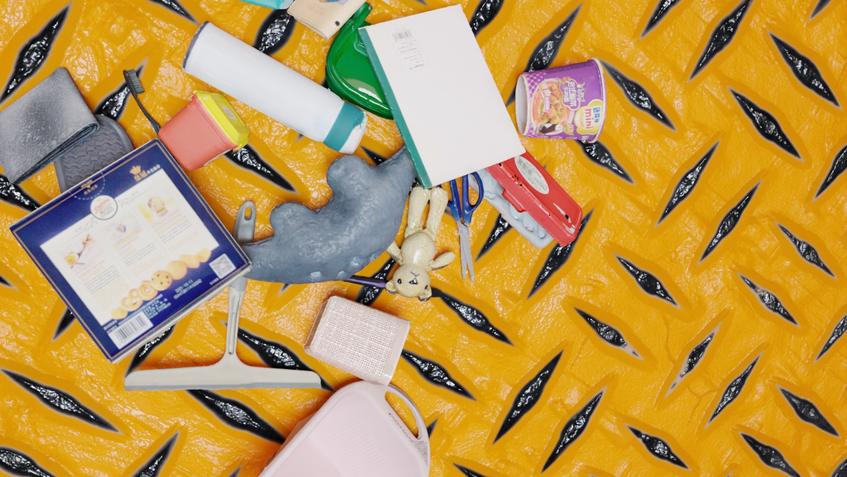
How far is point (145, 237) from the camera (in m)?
0.66
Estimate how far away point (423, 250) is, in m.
0.78
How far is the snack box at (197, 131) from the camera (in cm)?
72.8
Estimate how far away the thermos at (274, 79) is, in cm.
74.8
